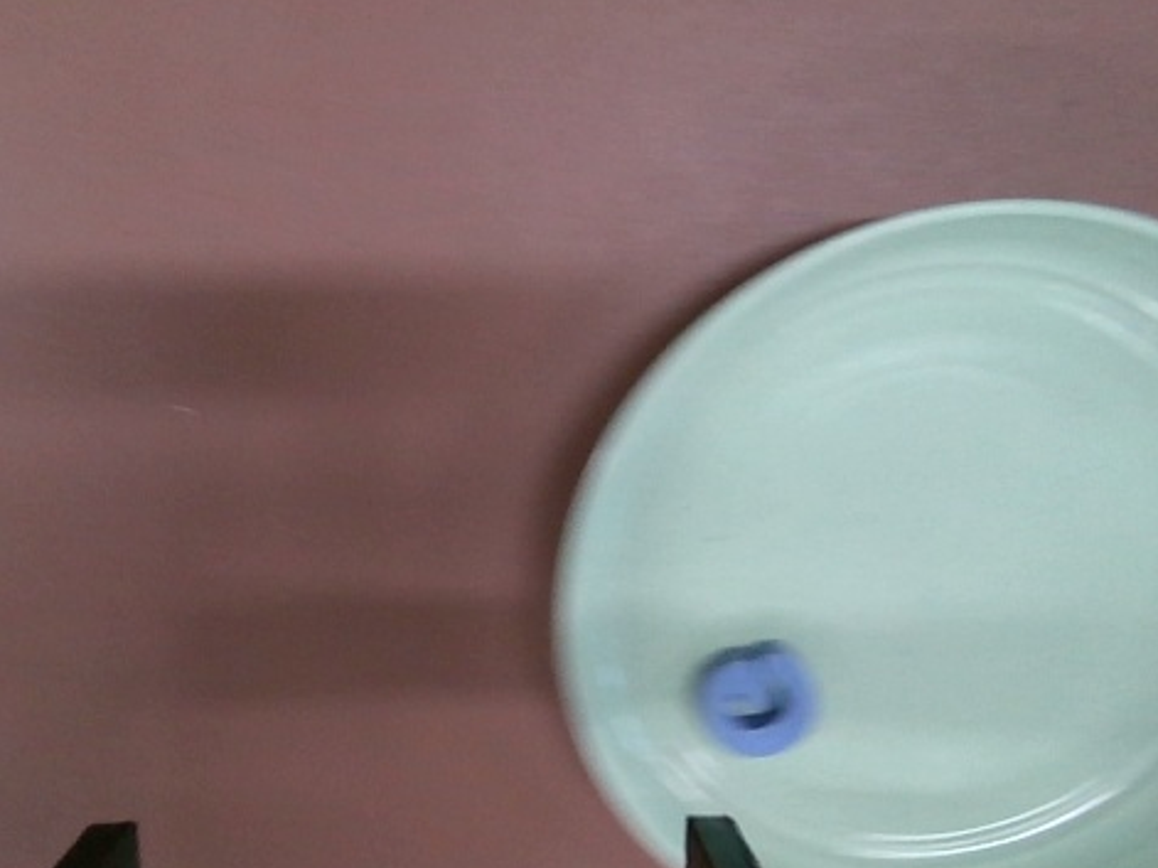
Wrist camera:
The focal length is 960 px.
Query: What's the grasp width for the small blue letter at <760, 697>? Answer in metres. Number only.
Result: 0.032
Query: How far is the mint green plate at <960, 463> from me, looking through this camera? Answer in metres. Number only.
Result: 0.244
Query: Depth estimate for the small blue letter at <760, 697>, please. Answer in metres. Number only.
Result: 0.258
